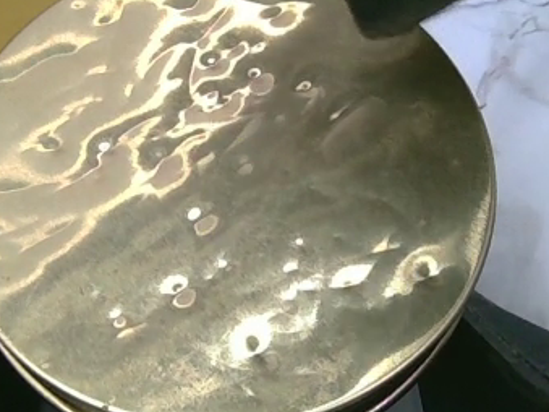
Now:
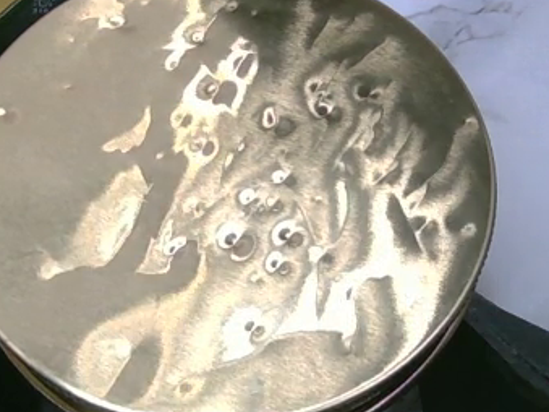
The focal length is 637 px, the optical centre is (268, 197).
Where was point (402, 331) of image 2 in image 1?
moved
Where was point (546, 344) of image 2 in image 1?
on the gripper
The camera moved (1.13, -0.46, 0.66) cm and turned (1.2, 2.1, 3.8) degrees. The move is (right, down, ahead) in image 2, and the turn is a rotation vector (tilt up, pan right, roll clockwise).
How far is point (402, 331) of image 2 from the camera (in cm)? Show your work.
Match in image 1: it moved, so can't triangulate
Depth ≈ 8.2 cm
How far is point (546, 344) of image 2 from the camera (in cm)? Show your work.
Match in image 1: it moves with the camera, so can't triangulate
Depth ≈ 9.4 cm
